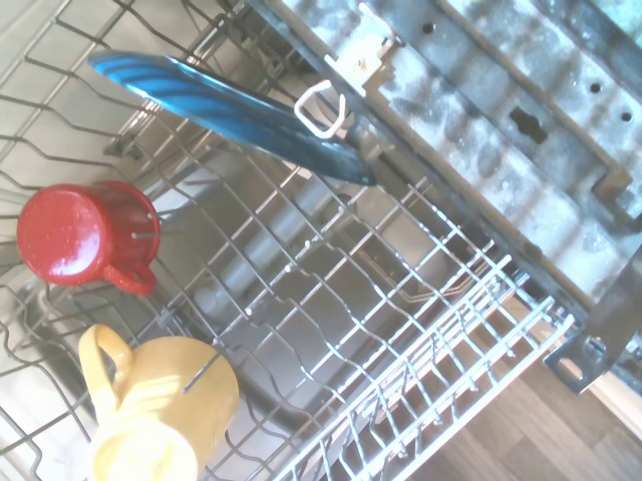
Q: I need to know which is nearer the camera, the pale yellow mug cup or pixel (250, 305).
A: The pale yellow mug cup.
Q: Depth-wise, pixel (250, 271) or the dark blue plate at pixel (232, 107): which comes first?
A: The dark blue plate at pixel (232, 107).
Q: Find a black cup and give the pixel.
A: Not found.
Q: Locate the small red cup with one point.
A: (77, 235)
Q: What distance is pixel (362, 286) from the camera at? Don't use digits.
A: Fifty-seven centimetres.
Q: Along the viewing direction, how far away is pixel (286, 328)? Don't use digits.
A: Fifty-eight centimetres.
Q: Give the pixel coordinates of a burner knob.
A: No burner knob in view.
